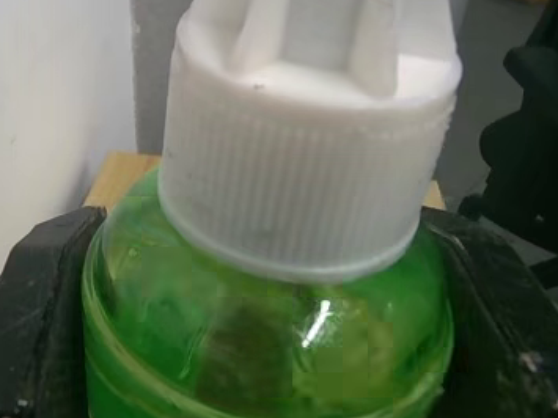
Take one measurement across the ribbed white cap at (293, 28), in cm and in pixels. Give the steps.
Real size ≈ 2.6 cm
Endpoints: (183, 17), (455, 46)
Size in pixels = √((455 - 183)² + (46 - 17)²) = 274 px
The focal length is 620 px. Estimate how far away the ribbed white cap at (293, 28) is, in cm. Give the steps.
Depth = focal length × real size / size in pixels = 620 × 2.6 / 274 = 5.9 cm
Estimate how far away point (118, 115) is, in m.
0.600
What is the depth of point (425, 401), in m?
0.065
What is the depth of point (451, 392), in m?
0.069
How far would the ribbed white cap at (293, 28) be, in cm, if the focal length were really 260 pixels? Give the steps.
Depth = focal length × real size / size in pixels = 260 × 2.6 / 274 = 2.5 cm
